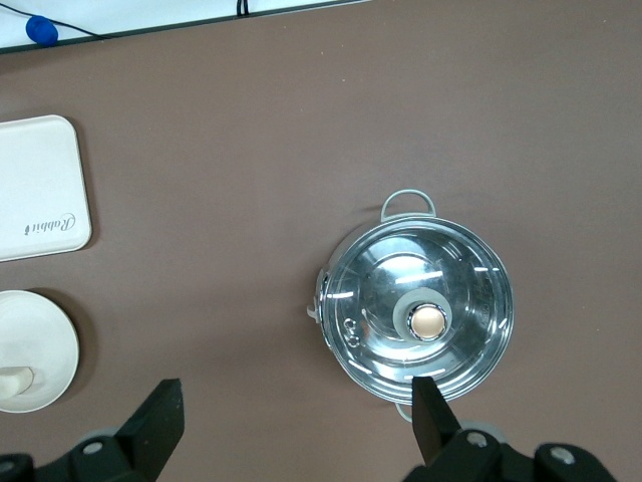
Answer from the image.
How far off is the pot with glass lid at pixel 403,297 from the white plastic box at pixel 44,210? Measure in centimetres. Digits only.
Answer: 58.6
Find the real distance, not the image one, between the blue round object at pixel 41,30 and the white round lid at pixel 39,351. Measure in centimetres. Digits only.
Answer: 51.7
